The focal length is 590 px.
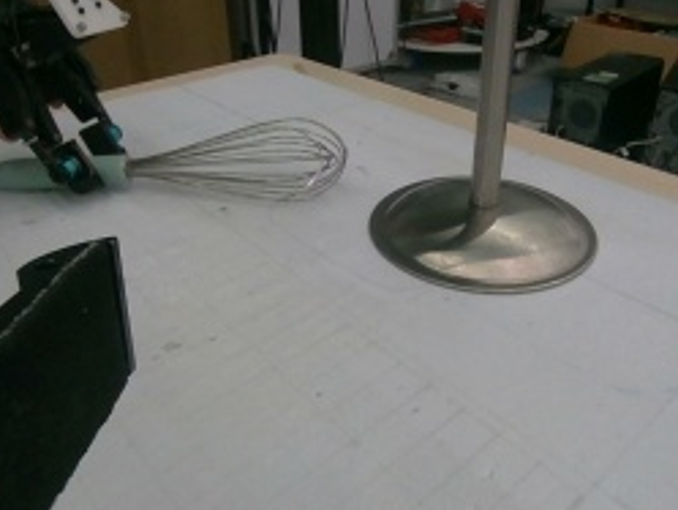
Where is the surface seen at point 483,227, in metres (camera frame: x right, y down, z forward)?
(0.092, -0.018, 0.379)

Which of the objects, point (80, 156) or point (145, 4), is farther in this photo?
point (145, 4)

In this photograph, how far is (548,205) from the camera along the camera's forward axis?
0.41 m

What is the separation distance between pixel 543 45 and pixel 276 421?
137.76 inches

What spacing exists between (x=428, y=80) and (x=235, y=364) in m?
2.83

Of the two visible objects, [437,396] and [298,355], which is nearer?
[437,396]

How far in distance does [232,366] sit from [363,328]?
70 millimetres

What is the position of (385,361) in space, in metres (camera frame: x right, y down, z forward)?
(0.023, 0.052, 0.292)

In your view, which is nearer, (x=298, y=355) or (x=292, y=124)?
(x=298, y=355)

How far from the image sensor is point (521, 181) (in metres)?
0.46

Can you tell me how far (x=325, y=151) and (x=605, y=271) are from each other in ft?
0.83

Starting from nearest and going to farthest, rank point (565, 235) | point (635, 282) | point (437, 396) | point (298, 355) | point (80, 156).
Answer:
point (437, 396), point (298, 355), point (635, 282), point (565, 235), point (80, 156)

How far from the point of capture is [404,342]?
0.30m

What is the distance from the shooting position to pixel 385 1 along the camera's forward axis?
9.445 ft

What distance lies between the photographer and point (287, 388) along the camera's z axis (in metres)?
0.28

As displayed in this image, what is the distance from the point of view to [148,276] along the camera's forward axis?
35.9 cm

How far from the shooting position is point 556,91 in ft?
5.65

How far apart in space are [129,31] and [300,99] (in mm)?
1535

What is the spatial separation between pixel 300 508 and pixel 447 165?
1.067ft

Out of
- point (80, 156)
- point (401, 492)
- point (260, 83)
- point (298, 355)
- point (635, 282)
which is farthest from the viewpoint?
point (260, 83)

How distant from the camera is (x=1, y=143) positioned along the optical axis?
0.55 meters

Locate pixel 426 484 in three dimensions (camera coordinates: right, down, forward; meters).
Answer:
(0.034, 0.089, 0.234)

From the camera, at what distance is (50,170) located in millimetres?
424
